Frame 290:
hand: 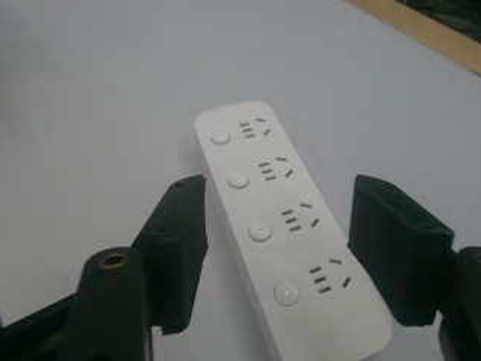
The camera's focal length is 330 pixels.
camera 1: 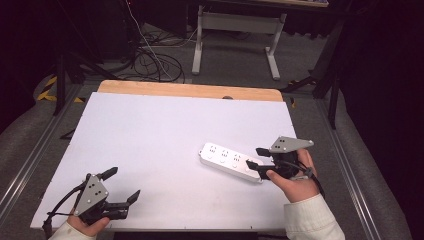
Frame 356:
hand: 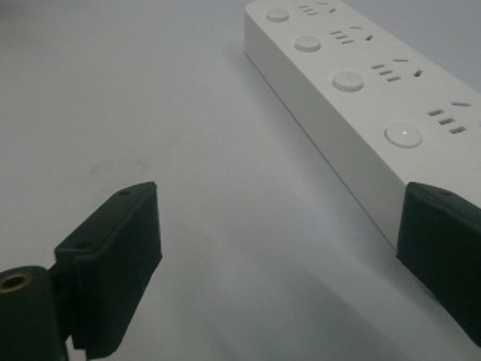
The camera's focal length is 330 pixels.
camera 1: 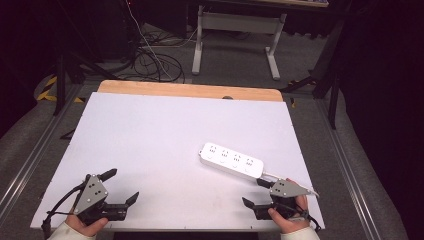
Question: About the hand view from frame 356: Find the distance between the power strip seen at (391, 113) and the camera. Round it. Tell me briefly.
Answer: Depth: 0.14 m.

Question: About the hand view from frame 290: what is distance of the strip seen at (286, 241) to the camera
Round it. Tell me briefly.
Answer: Maybe 0.21 m.

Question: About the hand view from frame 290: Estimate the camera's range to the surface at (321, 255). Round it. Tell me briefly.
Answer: The surface at (321, 255) sits about 0.20 m away.

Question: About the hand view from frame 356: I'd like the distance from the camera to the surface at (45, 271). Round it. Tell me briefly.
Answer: Approximately 0.06 m.

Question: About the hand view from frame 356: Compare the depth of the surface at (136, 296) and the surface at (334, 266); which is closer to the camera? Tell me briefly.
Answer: The surface at (136, 296) is closer.

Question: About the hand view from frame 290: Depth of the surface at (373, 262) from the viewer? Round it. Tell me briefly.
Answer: Approximately 0.09 m.

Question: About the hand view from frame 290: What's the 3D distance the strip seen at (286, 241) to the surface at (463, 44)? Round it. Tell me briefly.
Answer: They're about 0.37 m apart.

